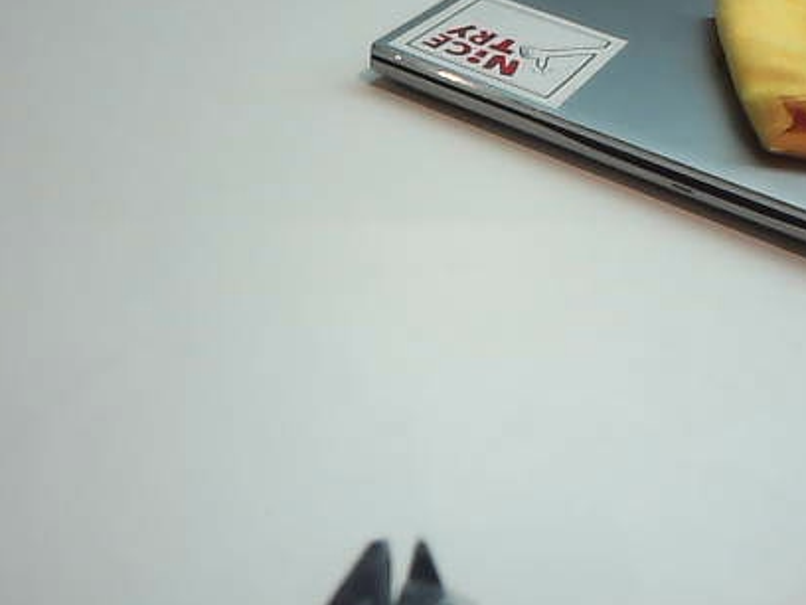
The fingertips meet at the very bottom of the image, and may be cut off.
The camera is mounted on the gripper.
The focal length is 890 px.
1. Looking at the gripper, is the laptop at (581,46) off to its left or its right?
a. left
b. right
b. right
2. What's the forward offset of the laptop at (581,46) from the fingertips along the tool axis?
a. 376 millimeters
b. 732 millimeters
a. 376 millimeters
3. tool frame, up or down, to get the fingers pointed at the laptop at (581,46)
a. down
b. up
a. down
